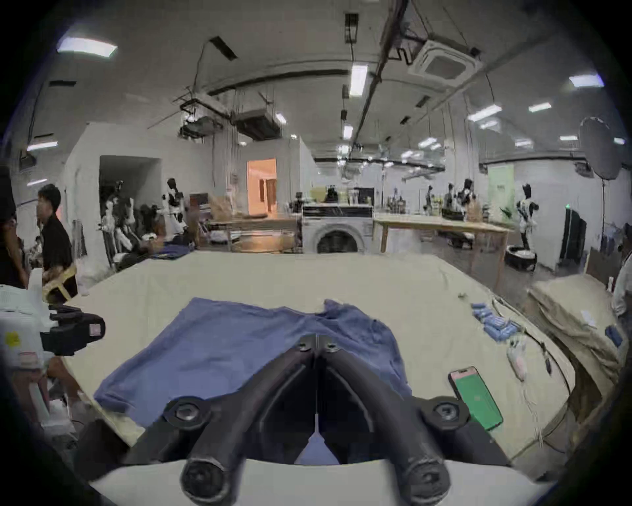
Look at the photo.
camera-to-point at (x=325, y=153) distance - 7.7 metres
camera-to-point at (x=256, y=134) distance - 5.0 metres
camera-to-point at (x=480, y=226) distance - 1.5 metres
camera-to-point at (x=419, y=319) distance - 0.5 metres
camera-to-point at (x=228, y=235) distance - 1.9 metres
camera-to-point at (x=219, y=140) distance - 5.0 metres
